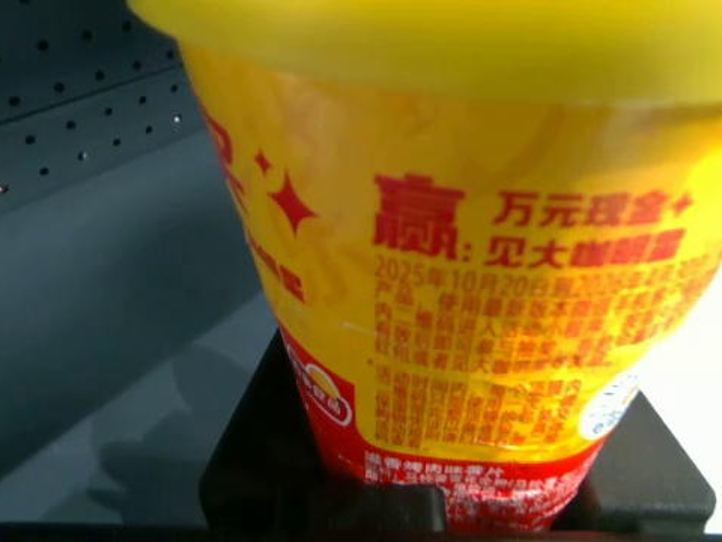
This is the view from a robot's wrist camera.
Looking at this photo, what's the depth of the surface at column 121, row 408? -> ~23.8 cm
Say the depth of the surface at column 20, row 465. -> ~21.4 cm
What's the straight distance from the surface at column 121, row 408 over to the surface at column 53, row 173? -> ~16.3 cm
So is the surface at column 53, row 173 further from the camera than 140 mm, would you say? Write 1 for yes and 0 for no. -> 1
